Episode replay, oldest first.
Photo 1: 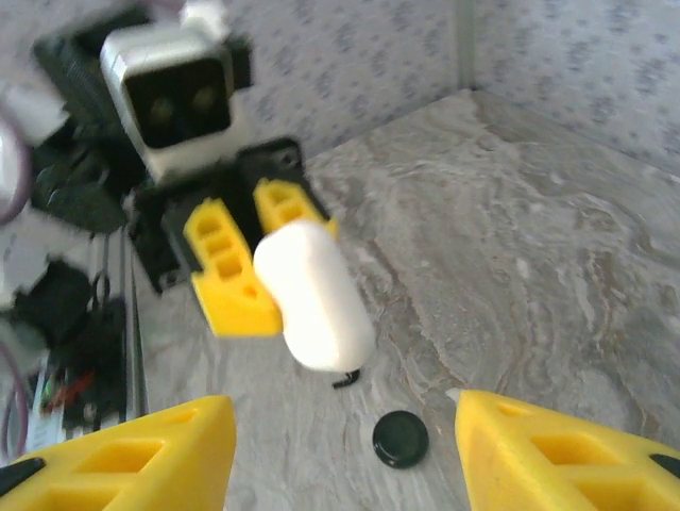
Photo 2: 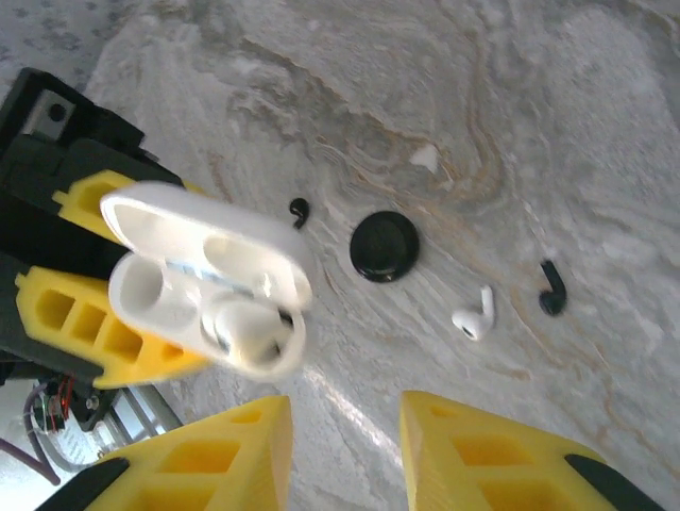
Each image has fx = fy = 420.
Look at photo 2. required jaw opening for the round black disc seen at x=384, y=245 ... 48 millimetres
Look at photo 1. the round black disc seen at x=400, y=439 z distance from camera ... 358 millimetres
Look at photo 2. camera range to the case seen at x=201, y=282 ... 111 millimetres
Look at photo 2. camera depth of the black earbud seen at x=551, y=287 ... 235 millimetres
